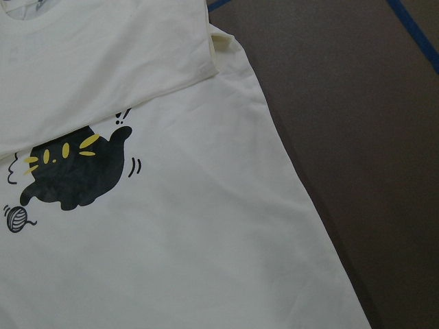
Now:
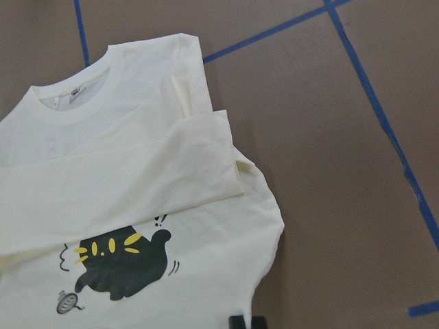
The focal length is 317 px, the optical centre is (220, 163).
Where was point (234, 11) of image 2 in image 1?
out of view
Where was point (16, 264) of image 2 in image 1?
out of view
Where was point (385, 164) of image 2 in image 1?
out of view
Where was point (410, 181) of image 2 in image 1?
out of view
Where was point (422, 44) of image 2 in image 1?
out of view
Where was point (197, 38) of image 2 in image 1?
out of view
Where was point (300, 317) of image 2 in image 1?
out of view
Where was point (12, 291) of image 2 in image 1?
out of view
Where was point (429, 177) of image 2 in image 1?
out of view
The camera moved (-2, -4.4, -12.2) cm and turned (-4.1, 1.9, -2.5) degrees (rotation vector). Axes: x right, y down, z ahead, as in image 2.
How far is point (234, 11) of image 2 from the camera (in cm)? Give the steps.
Match in image 1: out of view, so can't triangulate
Depth ≈ 49.6 cm
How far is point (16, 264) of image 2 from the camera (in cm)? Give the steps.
Match in image 1: out of view, so can't triangulate
Depth ≈ 46.4 cm
